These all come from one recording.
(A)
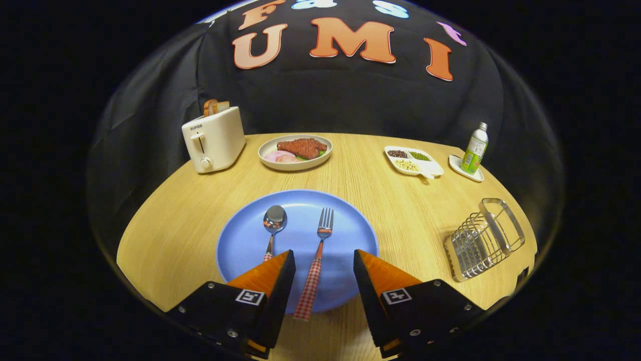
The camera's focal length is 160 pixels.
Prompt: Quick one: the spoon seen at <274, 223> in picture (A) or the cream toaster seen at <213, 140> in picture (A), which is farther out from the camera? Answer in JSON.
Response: {"estimate": "cream toaster"}

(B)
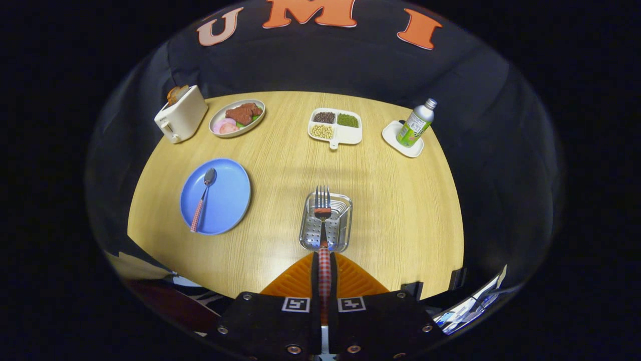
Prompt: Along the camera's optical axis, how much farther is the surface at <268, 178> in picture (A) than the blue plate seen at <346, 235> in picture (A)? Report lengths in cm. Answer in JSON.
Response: {"estimate_cm": 13.3}

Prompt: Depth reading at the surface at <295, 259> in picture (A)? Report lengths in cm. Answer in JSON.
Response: {"estimate_cm": 17.9}

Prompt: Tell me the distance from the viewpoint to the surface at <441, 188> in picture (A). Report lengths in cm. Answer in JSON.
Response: {"estimate_cm": 30.4}

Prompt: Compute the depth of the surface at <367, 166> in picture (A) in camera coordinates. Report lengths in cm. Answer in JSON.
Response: {"estimate_cm": 38.3}

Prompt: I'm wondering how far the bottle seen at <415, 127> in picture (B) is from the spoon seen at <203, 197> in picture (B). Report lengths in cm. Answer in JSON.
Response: {"estimate_cm": 54.2}

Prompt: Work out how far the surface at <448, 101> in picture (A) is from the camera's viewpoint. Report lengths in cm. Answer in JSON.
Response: {"estimate_cm": 46.9}

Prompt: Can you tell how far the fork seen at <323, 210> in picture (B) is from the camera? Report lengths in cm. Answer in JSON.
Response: {"estimate_cm": 20.5}

